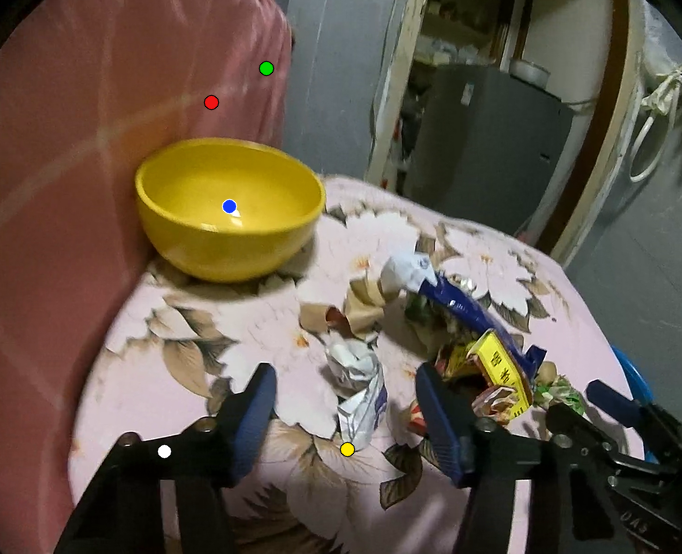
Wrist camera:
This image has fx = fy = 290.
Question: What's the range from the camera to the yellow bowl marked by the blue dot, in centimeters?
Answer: Roughly 24.3 cm

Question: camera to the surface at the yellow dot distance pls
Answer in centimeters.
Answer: Roughly 11.5 cm

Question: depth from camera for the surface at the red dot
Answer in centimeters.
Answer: Roughly 21.0 cm

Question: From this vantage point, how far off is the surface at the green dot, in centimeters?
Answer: Roughly 28.8 cm

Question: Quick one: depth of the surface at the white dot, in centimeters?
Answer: Roughly 5.8 cm

